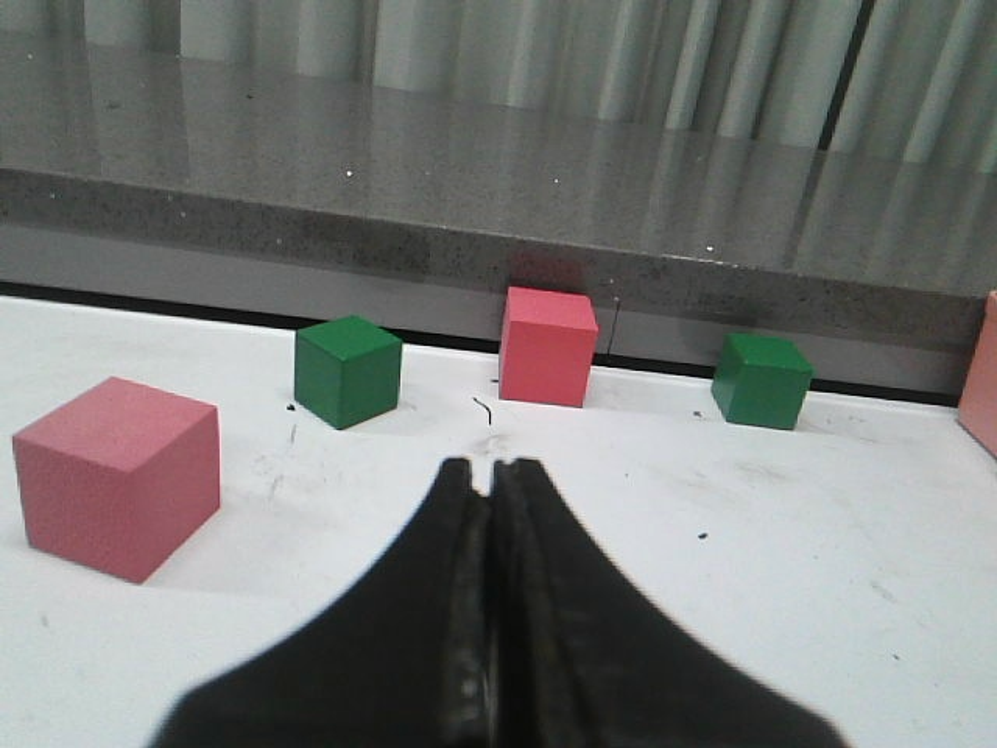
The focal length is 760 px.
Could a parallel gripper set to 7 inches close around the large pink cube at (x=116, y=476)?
Yes

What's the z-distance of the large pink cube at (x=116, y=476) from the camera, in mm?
316 millimetres

